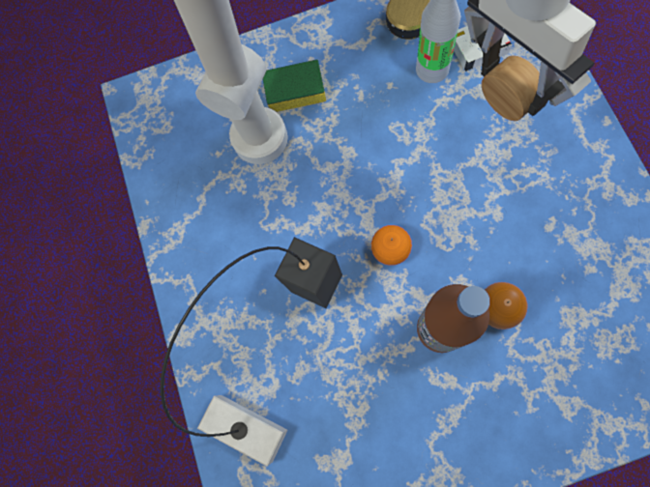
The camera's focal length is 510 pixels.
* **lens-to-bottle seen at (454, 318) distance:** 57.0 centimeters
* **further back: the can seen at (405, 17) or the cylinder seen at (511, 87):** the can
* **distance camera to the sponge seen at (294, 86):** 89.8 centimeters
* **the bottle seen at (454, 318) ↔ the can seen at (405, 17) distance:** 60.0 centimeters
* **sensor-to-spot at pixel (140, 295) distance:** 165.2 centimeters
* **range to the spot at pixel (504, 326):** 74.4 centimeters
* **farther object (the spot at pixel (429, 76) | the spot at pixel (332, 262)):** the spot at pixel (429, 76)
